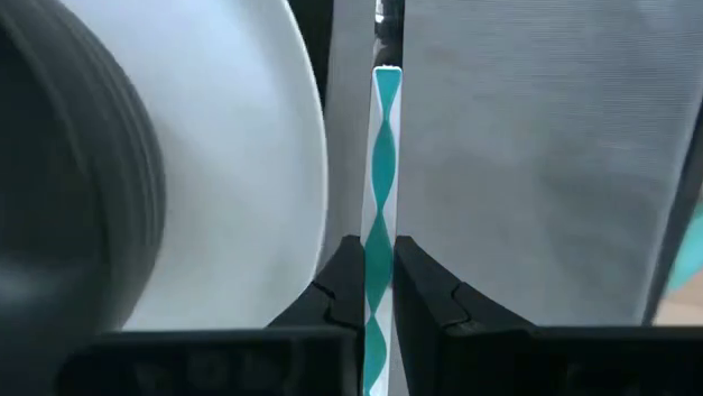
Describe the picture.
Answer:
A black gripper is at a teal-and-white patterned utensil handle, with a white round dish and a dark round object on the left and a grey surface on the right.
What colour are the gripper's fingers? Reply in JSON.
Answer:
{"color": "black"}
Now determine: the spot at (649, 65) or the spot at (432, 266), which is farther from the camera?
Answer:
The spot at (649, 65), by depth.
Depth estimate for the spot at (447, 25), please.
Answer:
I'd say 127 millimeters.
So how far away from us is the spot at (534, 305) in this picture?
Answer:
Its depth is about 149 millimeters.
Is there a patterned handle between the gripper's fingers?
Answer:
Yes, a patterned handle is between the fingers.
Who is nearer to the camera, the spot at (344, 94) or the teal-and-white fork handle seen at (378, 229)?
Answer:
Looks like the teal-and-white fork handle seen at (378, 229).
